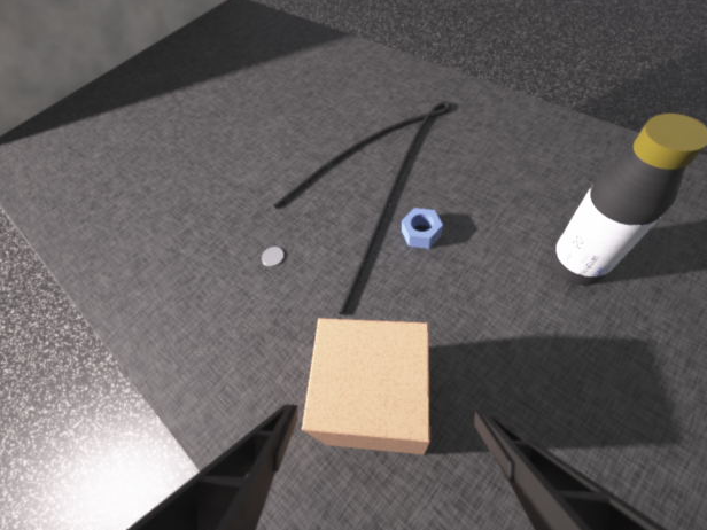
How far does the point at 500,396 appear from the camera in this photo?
10.78 inches

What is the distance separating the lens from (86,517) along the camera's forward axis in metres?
0.962

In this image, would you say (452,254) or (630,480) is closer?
(630,480)

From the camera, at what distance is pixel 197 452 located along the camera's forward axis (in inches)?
10.96

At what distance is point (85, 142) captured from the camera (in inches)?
19.49

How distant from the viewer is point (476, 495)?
24.5 cm

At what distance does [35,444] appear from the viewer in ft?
3.526

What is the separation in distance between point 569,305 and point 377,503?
0.683 ft

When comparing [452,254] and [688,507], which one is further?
[452,254]

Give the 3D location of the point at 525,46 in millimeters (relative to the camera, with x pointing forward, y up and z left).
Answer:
(1766, 1032, -810)

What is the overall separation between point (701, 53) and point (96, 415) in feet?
8.676

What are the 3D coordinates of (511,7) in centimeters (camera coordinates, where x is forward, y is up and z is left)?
(195.3, 134.7, -82.5)

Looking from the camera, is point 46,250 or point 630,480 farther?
point 46,250

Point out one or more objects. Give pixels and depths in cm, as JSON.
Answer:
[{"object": "box", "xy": [370, 386], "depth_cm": 21.1}, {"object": "bottle", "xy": [628, 199], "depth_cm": 22.8}, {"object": "nut", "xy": [425, 220], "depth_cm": 35.3}, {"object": "coin", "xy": [272, 256], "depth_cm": 36.0}]

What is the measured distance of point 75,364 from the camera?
1.192 meters

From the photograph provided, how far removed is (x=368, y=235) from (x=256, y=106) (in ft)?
0.868

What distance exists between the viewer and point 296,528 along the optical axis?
24.7 cm

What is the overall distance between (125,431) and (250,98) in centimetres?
103.3
